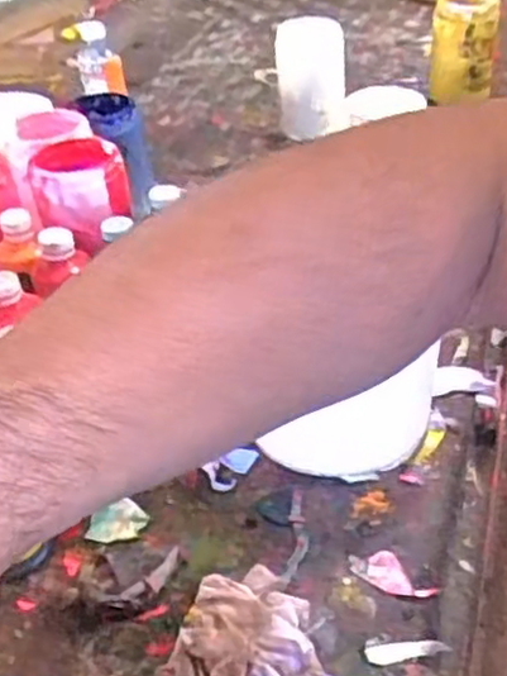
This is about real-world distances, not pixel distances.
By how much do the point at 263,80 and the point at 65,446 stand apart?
140.9cm

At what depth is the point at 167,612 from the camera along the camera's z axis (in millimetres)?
647

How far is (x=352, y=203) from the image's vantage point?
296mm

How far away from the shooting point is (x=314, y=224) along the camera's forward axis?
11.48 inches

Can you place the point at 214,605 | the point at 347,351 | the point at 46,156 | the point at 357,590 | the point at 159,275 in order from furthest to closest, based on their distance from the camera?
the point at 46,156 > the point at 357,590 > the point at 214,605 > the point at 347,351 > the point at 159,275

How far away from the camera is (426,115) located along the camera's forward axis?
0.342 m

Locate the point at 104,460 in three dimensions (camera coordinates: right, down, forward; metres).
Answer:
(-0.044, 0.037, 0.255)

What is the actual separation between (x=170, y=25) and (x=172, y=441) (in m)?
1.717

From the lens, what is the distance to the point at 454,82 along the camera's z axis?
1405 mm

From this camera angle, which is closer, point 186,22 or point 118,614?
point 118,614

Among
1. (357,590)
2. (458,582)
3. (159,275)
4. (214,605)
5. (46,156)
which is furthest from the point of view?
(46,156)

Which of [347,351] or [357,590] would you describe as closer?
[347,351]

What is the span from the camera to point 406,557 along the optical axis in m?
0.671

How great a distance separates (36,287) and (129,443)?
26.91 inches

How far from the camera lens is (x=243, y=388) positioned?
28.7 cm

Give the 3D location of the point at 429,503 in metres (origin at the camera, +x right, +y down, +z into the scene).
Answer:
(0.154, 0.144, 0.727)

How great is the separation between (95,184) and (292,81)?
0.523 meters

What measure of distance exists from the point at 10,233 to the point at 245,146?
55.6 cm

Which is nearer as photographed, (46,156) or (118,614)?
(118,614)

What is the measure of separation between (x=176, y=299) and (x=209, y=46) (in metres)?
1.584

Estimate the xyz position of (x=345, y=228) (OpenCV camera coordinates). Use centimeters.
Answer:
(3.1, -3.5, 29.2)

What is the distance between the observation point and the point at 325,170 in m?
0.305

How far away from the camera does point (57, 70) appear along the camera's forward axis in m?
1.272
